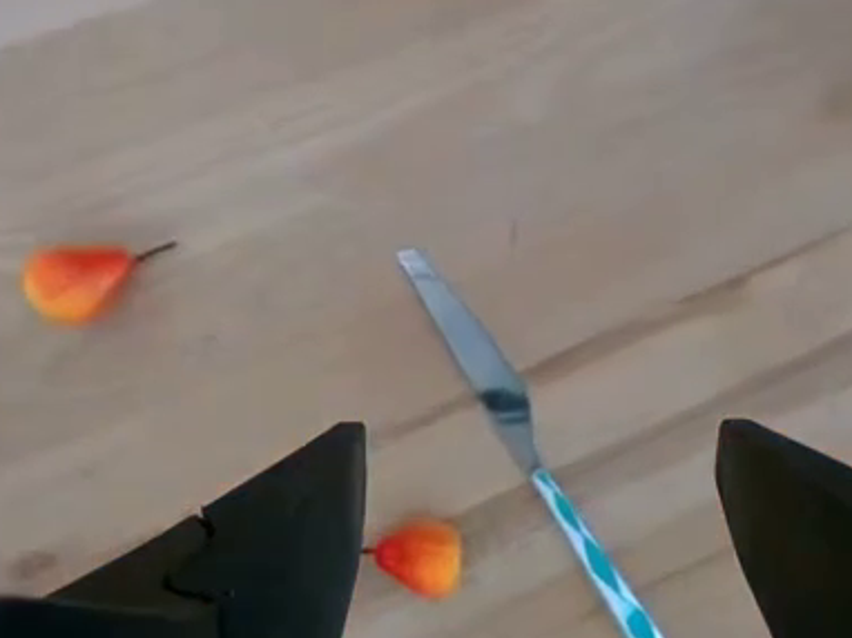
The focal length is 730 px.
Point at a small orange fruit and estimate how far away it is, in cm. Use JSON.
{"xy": [418, 558], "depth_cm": 28.7}
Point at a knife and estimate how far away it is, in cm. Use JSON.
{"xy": [531, 467], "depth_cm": 30.5}
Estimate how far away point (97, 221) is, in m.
0.263
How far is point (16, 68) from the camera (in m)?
0.253
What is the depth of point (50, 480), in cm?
26.9
